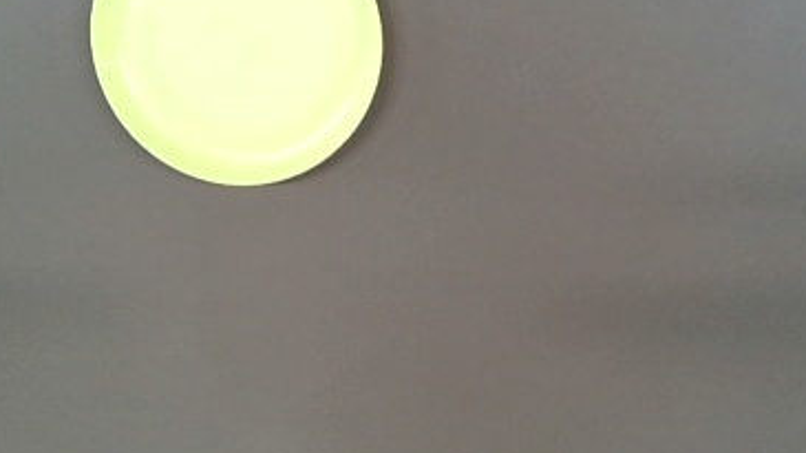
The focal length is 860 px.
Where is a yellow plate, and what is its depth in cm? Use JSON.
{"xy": [232, 25], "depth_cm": 55.5}
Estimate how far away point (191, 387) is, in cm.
62.5
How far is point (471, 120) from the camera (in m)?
0.574
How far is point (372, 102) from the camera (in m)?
0.571
